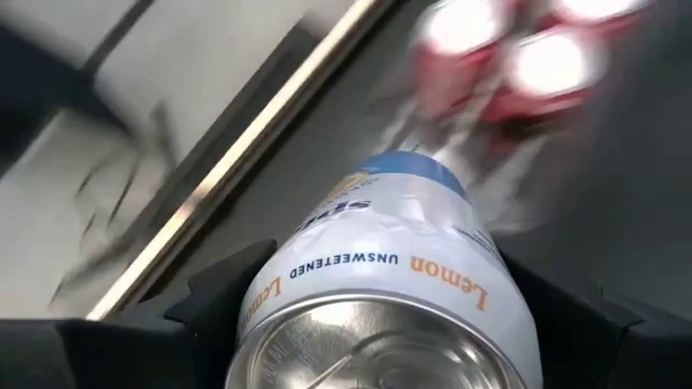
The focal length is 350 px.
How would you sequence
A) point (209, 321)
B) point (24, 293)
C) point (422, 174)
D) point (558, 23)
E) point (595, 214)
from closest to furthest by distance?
point (209, 321), point (422, 174), point (558, 23), point (595, 214), point (24, 293)

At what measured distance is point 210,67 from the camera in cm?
138.0

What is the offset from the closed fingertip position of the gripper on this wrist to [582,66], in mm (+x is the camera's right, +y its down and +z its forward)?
(164, -117, 149)

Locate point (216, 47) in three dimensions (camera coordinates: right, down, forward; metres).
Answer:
(-0.531, -0.602, 1.392)

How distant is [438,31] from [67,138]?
1.667 metres

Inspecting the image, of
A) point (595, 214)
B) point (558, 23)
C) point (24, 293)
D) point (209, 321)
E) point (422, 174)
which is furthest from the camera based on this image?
point (24, 293)

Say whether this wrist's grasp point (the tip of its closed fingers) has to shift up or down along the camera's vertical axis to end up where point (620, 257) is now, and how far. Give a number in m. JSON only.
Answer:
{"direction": "down", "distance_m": 0.041}

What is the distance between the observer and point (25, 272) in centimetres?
131.7

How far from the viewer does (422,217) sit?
2.76 inches

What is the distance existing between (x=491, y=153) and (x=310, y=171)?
202 mm

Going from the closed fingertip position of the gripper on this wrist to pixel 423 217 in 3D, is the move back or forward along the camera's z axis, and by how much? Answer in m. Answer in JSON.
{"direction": "back", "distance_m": 0.039}

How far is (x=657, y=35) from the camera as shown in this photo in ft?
1.261

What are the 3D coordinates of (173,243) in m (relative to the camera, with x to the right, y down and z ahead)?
(-0.197, 0.052, 0.391)

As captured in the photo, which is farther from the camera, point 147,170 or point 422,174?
point 147,170

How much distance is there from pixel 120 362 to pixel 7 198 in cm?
192.3

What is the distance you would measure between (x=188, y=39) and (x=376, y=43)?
4.220ft

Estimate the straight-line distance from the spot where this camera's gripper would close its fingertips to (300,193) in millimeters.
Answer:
303

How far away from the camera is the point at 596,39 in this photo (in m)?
0.274

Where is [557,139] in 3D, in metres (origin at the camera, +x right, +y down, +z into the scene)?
(0.225, -0.062, 0.377)

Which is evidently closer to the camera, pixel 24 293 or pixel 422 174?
pixel 422 174

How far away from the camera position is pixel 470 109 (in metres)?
0.349

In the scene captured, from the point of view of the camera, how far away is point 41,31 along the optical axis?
1507 mm

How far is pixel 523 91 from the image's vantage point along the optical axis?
0.269 metres

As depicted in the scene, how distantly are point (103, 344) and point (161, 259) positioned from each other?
40.4 centimetres

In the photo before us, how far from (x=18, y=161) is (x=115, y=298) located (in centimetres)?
152.7

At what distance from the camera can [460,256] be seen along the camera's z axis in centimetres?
6.1
